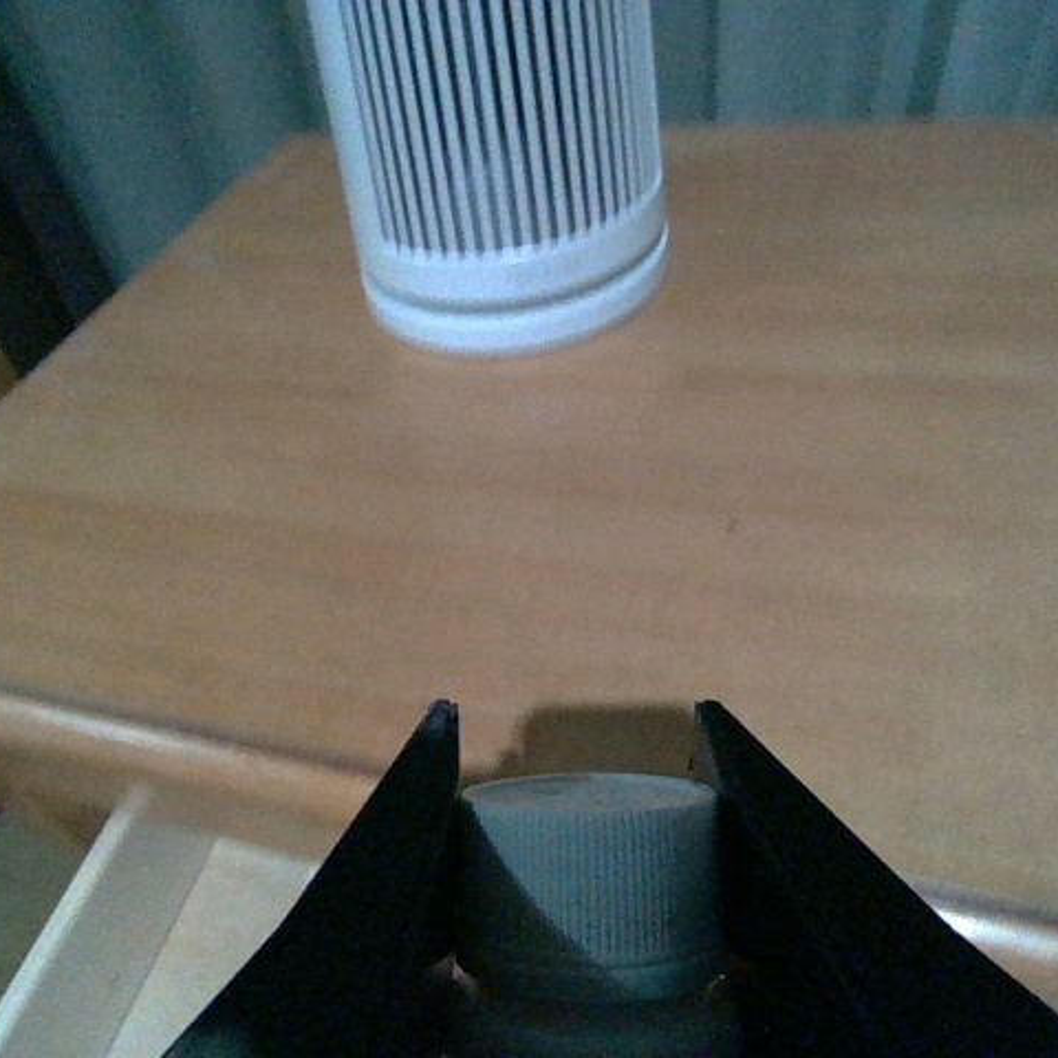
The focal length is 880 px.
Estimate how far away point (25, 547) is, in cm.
29.1
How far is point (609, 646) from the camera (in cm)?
22.9
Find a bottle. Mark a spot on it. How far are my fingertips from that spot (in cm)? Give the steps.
Where the fingertips would meet: at (569, 736), depth ≈ 10.0 cm
Bottle: at (591, 953), depth ≈ 7.7 cm
Forward = object depth - fingertip depth = 7.7 - 10.0 = -2.3 cm
Right of the fingertips ≈ 0.0 cm
Down from the fingertips ≈ 1.4 cm
Distance = sqrt(forward^2 + right^2 + down^2) = sqrt((-2.3)^2 + 0.0^2 + 1.4^2) = 2.7 cm
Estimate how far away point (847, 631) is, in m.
0.22
